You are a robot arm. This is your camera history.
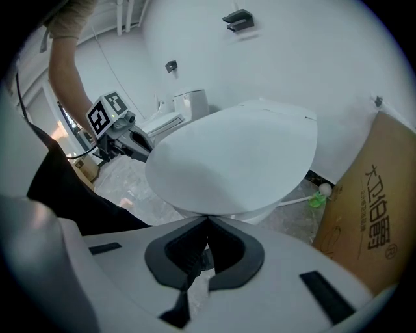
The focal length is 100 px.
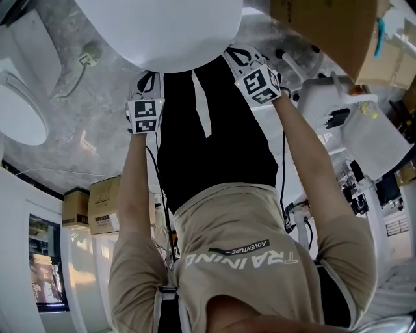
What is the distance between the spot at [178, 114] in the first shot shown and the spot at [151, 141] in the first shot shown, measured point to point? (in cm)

65.5 centimeters

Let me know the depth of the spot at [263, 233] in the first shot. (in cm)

6.2 centimeters

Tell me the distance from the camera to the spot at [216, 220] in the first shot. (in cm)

9.4 centimeters

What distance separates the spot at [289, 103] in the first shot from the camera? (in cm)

44.4 centimeters

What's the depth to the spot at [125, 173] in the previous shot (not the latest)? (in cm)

115.2 centimeters

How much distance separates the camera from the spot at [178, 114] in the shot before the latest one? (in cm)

76.2 centimeters

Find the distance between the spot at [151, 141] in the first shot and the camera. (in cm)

24.4 centimeters

